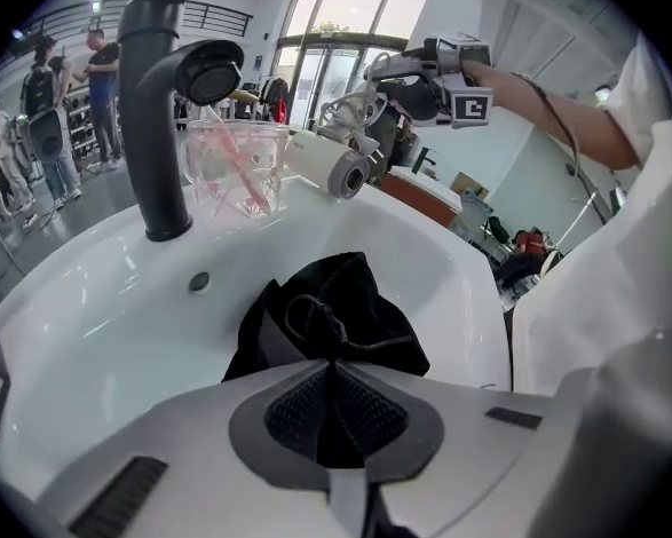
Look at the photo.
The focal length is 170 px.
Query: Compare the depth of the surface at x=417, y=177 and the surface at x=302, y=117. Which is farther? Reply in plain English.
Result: The surface at x=302, y=117 is further away.
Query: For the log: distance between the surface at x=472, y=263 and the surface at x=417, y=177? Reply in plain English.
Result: I get 0.80 metres.
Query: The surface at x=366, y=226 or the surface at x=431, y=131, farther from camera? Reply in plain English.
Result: The surface at x=431, y=131 is the farther one.
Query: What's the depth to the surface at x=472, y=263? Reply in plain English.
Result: It's 0.25 metres away.
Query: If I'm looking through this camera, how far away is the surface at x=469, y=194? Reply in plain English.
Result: I'd estimate 2.12 metres.
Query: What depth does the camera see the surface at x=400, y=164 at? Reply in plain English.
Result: Its depth is about 2.27 metres.
